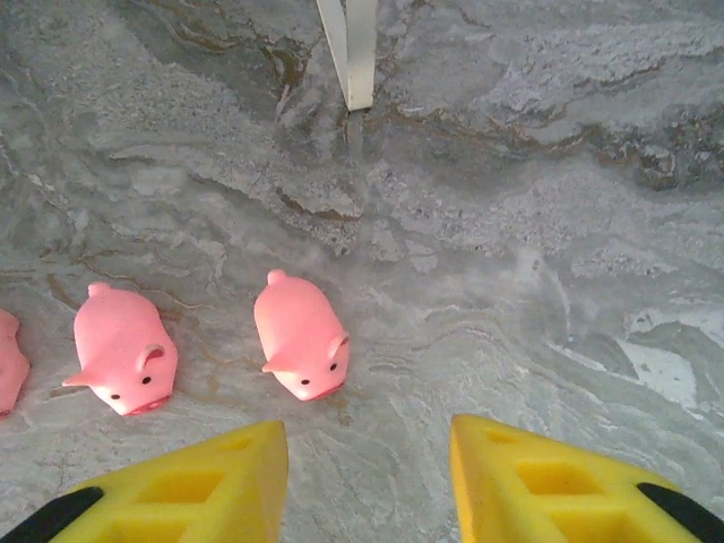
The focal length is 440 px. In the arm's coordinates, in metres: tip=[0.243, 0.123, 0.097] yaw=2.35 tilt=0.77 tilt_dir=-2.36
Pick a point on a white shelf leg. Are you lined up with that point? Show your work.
White shelf leg: at (353, 51)
Spot straight below the gripper: (369, 430)
Offset right in the picture: about -0.003 m
Offset up in the picture: about 0.144 m
Picture right, in the arm's axes = (cos(yaw), sin(yaw)) = (cos(2.35), sin(2.35)) = (-0.703, 0.711)
Picture up, in the arm's axes = (-sin(yaw), cos(yaw)) = (-0.711, -0.703)
Move = offset right * picture right + offset up * picture up = -0.003 * (-0.703, 0.711) + 0.144 * (-0.711, -0.703) = (-0.100, -0.103) m
Target = tip + move = (0.243, 0.123) + (-0.100, -0.103) = (0.143, 0.020) m
Length of the move = sqrt((-0.100)^2 + (-0.103)^2) = 0.144 m
Lined up (within 0.02 m)? 0.144 >= 0.02, so no
